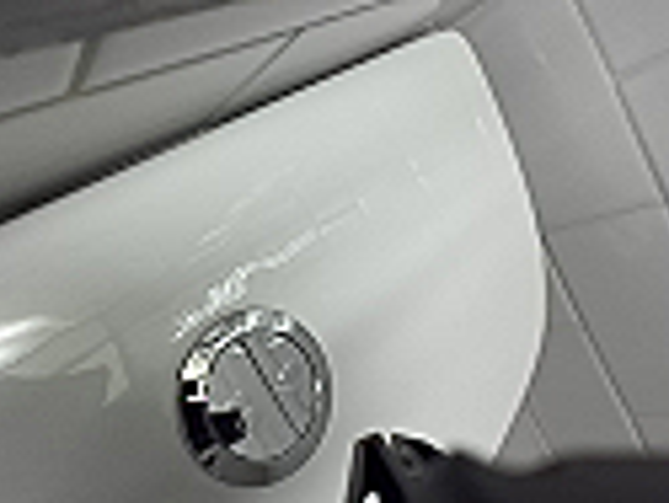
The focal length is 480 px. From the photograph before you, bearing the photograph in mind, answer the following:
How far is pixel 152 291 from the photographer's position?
0.162m

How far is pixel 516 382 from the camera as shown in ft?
0.837

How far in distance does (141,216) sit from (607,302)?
31.3cm

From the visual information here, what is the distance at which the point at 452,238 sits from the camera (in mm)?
245

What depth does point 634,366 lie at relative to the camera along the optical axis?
349 mm

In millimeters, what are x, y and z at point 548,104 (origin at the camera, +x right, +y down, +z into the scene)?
(134, -93, 318)

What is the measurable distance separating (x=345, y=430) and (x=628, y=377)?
10.33 inches

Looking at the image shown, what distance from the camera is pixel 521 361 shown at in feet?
0.855

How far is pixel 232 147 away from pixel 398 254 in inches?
3.49

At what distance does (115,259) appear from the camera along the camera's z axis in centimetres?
15.8

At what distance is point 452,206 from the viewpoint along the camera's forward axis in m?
0.249

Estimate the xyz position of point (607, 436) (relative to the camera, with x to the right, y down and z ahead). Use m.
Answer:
(0.211, 0.144, 0.386)

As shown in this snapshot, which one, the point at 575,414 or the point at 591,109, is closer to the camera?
the point at 591,109

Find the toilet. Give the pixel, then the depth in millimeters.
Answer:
(425, 227), 236 millimeters

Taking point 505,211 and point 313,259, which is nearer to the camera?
point 313,259

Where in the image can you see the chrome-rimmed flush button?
(254, 393)

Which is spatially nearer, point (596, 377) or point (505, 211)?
point (505, 211)

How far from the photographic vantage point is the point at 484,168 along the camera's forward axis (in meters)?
0.271

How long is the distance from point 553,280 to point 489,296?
0.436 ft
